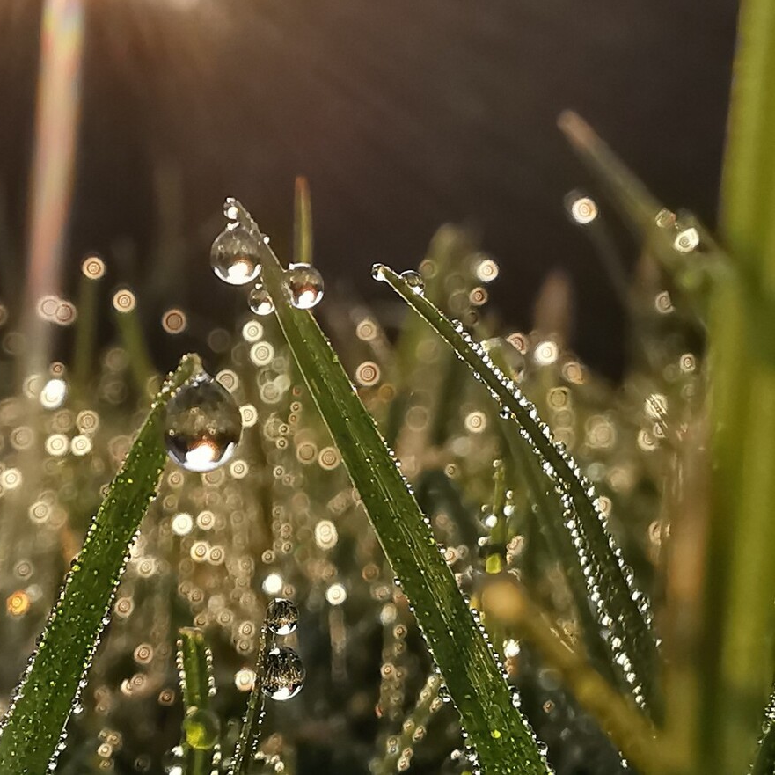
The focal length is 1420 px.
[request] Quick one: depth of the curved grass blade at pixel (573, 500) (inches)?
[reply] 1.8 inches
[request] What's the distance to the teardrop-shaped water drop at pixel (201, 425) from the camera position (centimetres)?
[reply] 4.6 centimetres
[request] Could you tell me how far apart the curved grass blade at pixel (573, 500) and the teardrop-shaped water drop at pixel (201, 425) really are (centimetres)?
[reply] 1.2 centimetres
